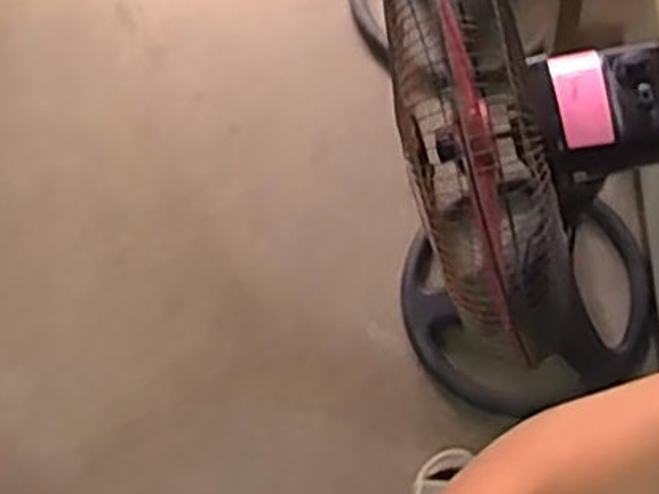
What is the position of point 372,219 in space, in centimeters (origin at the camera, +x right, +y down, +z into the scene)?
(8.3, -5.0, 169.3)

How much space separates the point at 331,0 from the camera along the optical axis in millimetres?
1866

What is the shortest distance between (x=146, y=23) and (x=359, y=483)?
1.026m

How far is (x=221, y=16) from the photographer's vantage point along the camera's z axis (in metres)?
1.924

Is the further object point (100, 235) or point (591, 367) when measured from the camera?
point (100, 235)

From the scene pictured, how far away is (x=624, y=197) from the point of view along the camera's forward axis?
1.678 metres

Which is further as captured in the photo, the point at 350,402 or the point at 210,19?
the point at 210,19

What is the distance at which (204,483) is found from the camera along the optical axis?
5.278 feet

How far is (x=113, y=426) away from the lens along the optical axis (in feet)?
5.387

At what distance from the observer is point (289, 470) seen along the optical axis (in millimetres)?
1600

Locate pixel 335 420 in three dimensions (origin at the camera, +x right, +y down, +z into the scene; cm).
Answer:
(1.6, 29.4, 158.9)

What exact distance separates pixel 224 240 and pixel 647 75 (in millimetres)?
1064

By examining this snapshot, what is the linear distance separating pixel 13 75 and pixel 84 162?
0.252 m

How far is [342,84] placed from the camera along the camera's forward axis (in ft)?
5.888

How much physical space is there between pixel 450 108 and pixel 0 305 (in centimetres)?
111.8

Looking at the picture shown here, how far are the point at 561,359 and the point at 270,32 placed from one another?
2.900 ft

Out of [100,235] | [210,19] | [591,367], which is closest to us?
[591,367]

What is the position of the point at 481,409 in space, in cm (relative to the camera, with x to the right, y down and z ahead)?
(26.8, 28.1, 158.5)

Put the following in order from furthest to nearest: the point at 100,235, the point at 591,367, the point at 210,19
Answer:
the point at 210,19 > the point at 100,235 > the point at 591,367

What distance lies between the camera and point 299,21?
6.163 feet

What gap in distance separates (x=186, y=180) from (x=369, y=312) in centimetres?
45.3

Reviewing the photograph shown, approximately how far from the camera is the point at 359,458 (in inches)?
62.08
